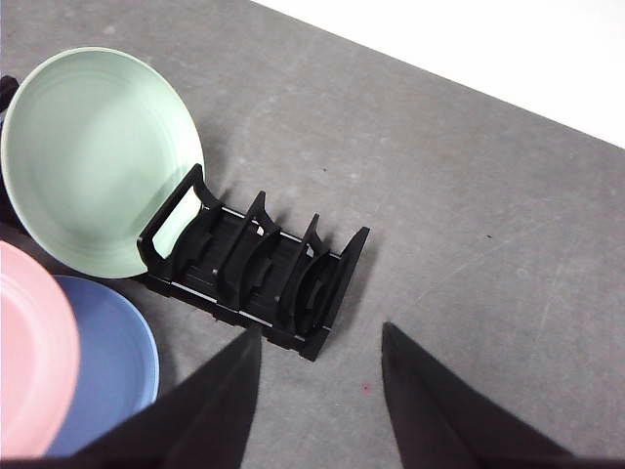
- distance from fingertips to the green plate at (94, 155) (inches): 13.9
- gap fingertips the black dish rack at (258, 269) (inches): 13.4
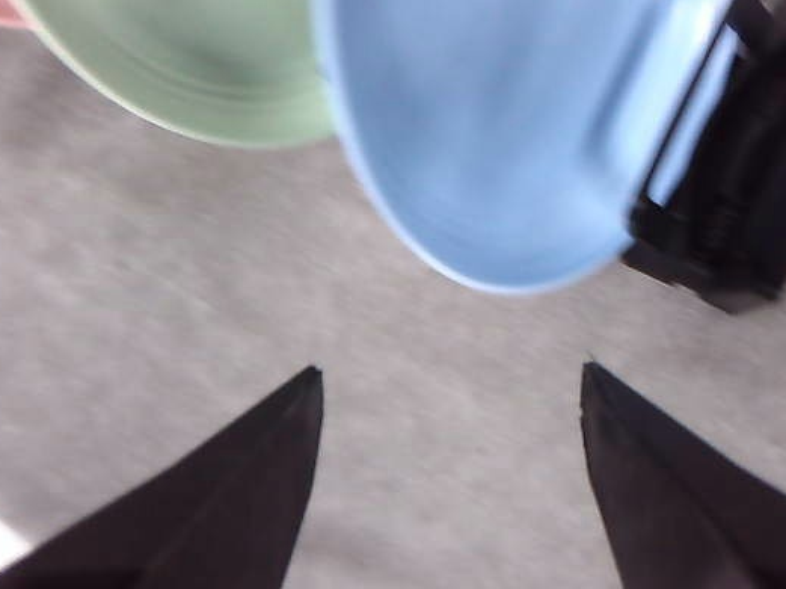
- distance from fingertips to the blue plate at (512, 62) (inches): 6.2
